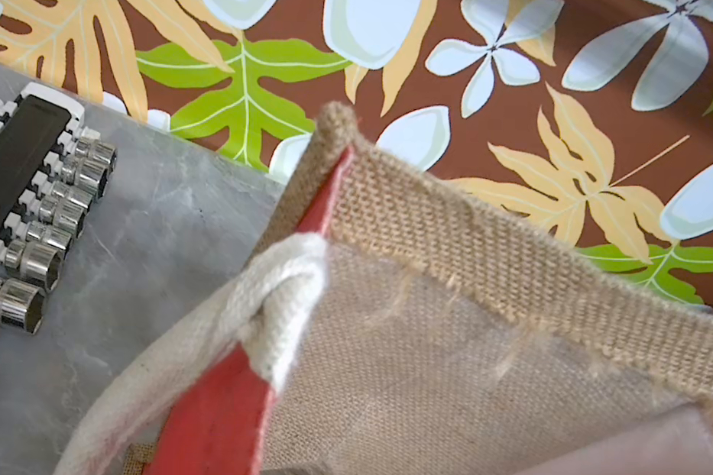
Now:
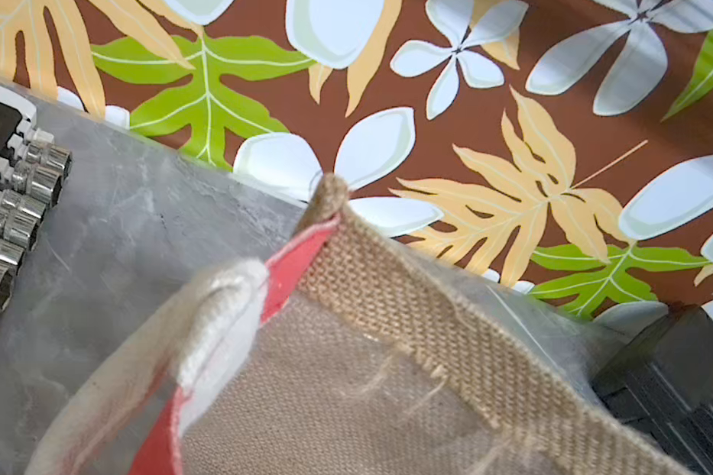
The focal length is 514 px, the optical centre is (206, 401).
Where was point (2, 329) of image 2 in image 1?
[50, 308]
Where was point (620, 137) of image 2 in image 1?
[660, 132]
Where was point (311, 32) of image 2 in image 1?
[348, 34]
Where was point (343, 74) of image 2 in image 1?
[379, 74]
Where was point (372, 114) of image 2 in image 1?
[407, 113]
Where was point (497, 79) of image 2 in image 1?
[532, 76]
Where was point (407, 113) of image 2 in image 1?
[442, 112]
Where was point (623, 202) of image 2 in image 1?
[664, 200]
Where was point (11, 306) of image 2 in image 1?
[58, 288]
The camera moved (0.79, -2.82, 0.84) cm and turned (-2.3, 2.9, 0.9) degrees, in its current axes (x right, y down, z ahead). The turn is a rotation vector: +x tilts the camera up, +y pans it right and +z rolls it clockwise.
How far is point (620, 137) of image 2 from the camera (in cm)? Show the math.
Match in image 1: (660, 132)
Lens distortion: small, but non-square pixels can throw off triangulation
Depth ≈ 46.5 cm
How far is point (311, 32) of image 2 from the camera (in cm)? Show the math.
Match in image 1: (348, 34)
Lens distortion: small, but non-square pixels can throw off triangulation
Depth ≈ 41.9 cm
